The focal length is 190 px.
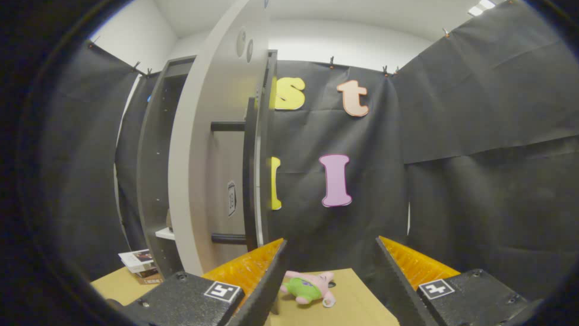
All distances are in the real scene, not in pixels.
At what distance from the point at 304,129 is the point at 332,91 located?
12.98 inches

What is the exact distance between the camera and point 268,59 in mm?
536

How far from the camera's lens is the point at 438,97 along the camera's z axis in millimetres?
670

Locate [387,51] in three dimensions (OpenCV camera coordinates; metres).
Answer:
(0.924, -1.324, 1.433)

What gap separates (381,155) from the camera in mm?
996

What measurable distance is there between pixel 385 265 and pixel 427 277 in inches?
1.42

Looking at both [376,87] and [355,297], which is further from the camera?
[376,87]

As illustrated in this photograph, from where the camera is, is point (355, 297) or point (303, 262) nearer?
point (355, 297)

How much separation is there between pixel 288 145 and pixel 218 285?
0.980m

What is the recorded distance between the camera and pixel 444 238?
617 millimetres

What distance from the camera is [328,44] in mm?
1472

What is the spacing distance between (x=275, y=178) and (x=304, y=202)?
0.211 metres

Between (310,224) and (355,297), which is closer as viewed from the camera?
(355,297)

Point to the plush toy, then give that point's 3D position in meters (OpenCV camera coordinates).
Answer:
(307,287), at (0.038, 0.503, 0.538)

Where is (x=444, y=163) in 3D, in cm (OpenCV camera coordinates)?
(71.2, 0.0, 67.5)

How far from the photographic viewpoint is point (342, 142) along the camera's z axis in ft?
3.390

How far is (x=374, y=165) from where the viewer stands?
1002 mm

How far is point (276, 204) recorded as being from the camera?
39.59 inches
